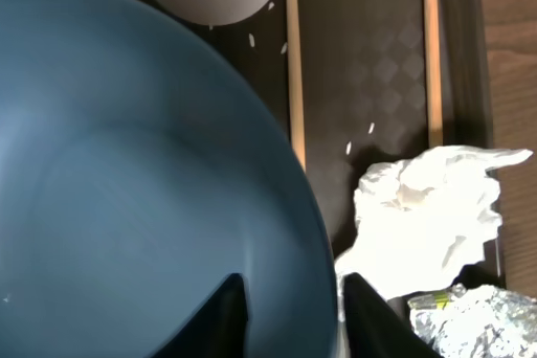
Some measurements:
How much distance separates the camera from the white tissue at (428,220)? -> about 18 centimetres
Do I correct left or right to get aligned with the white tissue at (428,220)? -> right
